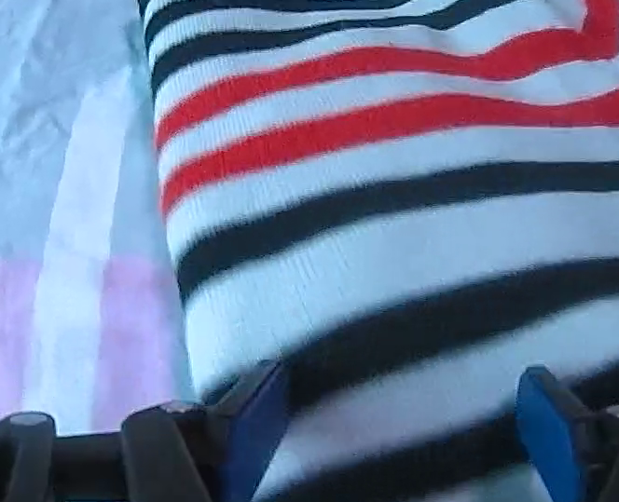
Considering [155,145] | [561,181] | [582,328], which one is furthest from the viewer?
[155,145]

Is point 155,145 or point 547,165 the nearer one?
point 547,165

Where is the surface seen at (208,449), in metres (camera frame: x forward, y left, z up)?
(0.104, 0.016, -0.031)

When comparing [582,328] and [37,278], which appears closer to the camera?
[582,328]

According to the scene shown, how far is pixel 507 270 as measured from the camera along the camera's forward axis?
0.598 ft

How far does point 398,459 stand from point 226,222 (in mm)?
88

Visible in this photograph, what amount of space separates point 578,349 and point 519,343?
1.6 cm

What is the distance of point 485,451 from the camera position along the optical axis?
0.489 ft

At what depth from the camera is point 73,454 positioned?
3.67 inches

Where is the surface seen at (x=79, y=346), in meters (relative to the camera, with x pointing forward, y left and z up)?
(0.209, 0.074, -0.031)

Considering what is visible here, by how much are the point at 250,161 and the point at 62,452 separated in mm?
137

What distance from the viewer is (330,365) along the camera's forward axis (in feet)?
0.546

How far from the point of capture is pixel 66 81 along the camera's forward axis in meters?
0.304

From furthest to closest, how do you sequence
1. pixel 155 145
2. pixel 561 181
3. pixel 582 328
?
pixel 155 145
pixel 561 181
pixel 582 328

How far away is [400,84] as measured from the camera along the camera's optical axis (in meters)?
0.240

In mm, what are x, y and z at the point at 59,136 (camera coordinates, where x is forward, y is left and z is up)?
(277, 109, 47)

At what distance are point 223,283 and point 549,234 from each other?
96mm

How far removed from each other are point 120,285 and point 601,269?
15.5cm

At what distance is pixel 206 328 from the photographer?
0.185m

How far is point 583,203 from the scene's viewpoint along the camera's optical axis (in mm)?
204

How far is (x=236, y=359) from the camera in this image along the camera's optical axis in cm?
17.3
